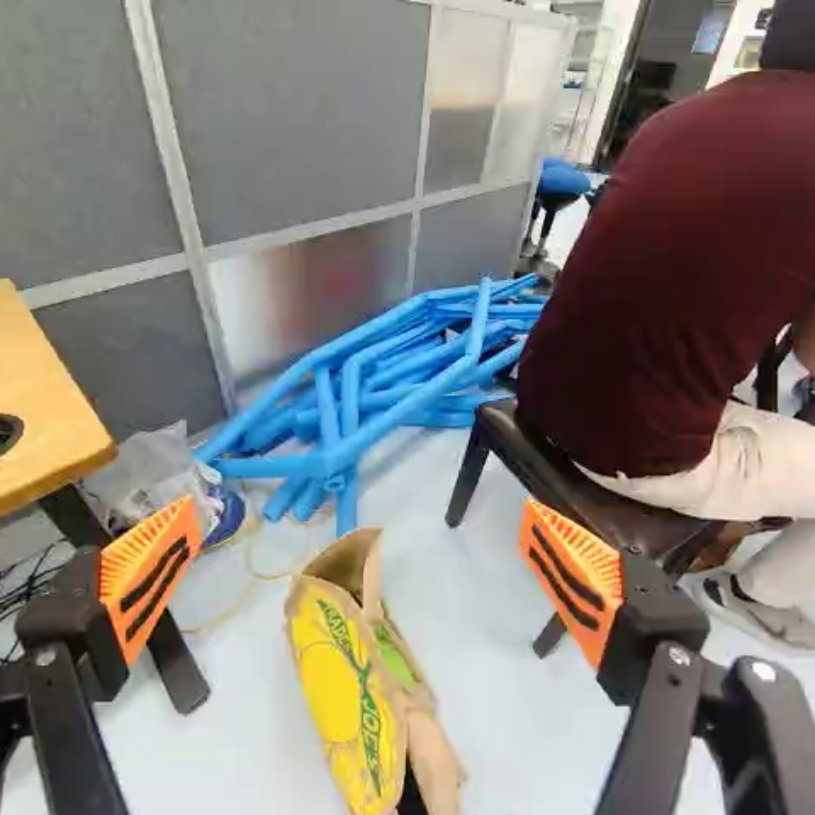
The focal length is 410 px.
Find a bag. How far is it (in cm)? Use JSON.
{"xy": [364, 683], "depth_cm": 69.6}
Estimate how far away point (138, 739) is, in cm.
80.7
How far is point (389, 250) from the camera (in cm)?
151.1
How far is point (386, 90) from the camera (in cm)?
116.4
